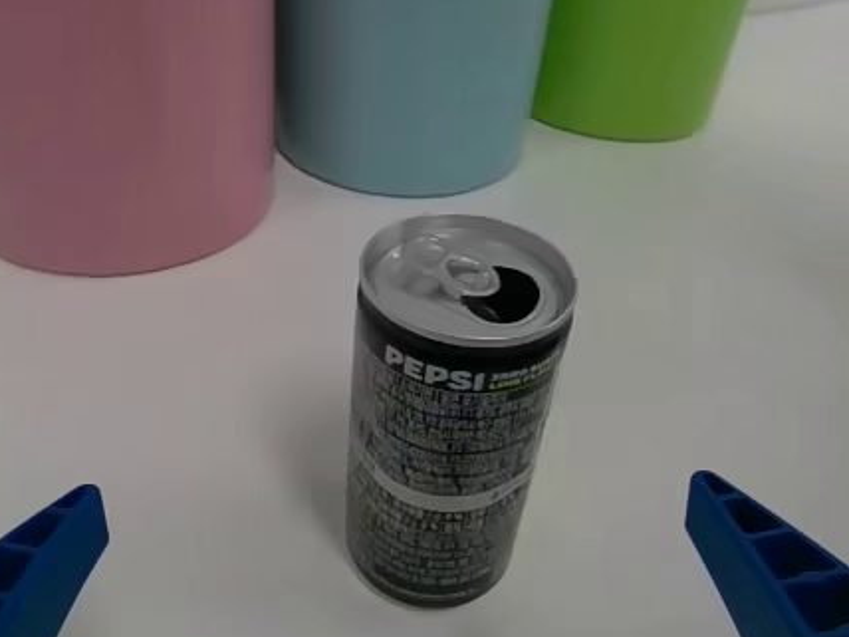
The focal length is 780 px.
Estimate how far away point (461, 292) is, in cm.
18.5
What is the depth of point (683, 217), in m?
0.426
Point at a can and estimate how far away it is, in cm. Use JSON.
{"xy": [457, 437], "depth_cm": 18.3}
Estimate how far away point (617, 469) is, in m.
0.273
